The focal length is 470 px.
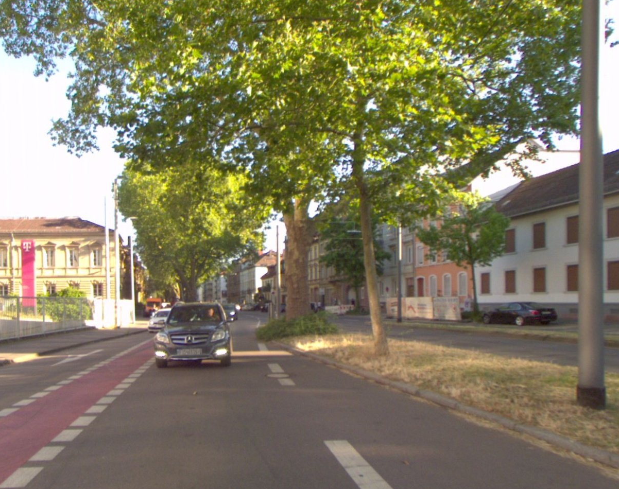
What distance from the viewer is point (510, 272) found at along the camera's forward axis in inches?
1649

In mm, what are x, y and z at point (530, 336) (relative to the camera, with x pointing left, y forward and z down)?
(-8188, 20519, 3752)

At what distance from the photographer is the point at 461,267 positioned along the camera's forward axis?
47.7m

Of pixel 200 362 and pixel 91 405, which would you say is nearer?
pixel 91 405

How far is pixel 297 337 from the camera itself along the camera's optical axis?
17.6 meters

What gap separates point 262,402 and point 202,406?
1.00 metres

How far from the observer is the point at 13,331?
17075 millimetres

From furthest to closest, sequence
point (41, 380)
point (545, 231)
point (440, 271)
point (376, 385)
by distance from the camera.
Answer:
point (440, 271), point (545, 231), point (41, 380), point (376, 385)

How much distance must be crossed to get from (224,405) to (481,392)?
3.85 meters

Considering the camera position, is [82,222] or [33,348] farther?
[82,222]

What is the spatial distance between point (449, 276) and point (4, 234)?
48188 millimetres

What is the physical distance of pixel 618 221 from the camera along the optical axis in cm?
3405

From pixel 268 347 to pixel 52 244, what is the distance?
43961mm

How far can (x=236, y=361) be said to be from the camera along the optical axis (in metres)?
12.7

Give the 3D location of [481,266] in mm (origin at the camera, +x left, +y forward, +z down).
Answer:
(-13903, 45117, 2243)

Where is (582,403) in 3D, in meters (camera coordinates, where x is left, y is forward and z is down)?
(-3.05, 6.15, 1.90)

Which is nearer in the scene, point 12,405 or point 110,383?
point 12,405

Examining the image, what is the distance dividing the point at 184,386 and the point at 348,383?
10.7 ft

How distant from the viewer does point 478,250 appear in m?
37.9

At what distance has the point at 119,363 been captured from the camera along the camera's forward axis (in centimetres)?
1261

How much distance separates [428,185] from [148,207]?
4926 cm

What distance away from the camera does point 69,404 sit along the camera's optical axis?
7083mm

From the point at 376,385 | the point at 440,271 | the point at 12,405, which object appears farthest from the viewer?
the point at 440,271
